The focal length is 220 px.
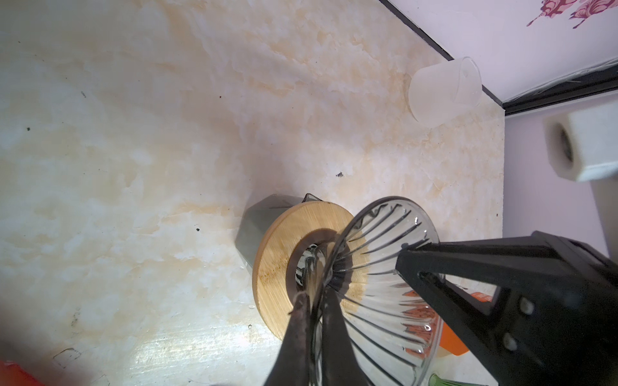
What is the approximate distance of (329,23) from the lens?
31.2 centimetres

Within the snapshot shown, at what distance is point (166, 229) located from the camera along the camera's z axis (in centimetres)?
20.4

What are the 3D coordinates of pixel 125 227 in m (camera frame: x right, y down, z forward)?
(-0.165, 0.036, 0.189)

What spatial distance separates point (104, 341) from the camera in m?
0.18

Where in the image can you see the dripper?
[377,234]

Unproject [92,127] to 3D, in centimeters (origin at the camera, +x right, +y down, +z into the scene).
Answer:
(-18.5, -4.4, 18.0)

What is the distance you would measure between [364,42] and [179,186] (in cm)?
33.3

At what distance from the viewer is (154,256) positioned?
19.9cm

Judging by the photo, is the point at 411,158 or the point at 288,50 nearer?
the point at 288,50

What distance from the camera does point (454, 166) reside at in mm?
473

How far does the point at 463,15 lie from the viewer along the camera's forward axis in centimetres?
43.2

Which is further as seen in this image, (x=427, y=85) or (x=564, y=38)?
(x=564, y=38)

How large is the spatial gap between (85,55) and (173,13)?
0.09 m

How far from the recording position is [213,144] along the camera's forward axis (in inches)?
8.96

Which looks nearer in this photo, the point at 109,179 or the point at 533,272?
the point at 533,272

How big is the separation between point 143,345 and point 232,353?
83 millimetres

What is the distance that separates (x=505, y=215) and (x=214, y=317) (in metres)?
0.81

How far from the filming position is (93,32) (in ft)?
0.60
